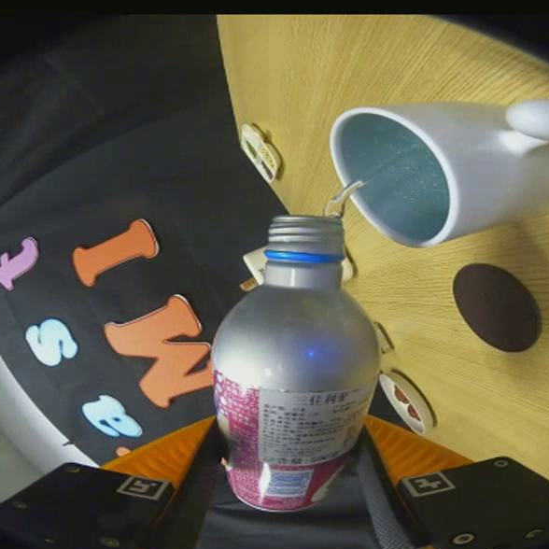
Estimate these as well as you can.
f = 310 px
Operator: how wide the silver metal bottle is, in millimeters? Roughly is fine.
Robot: roughly 60 mm
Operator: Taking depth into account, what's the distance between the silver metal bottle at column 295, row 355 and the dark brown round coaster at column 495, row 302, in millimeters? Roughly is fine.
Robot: roughly 233 mm
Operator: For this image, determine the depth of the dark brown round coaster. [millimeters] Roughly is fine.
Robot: roughly 225 mm
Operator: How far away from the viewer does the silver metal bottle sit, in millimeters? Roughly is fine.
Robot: roughly 96 mm
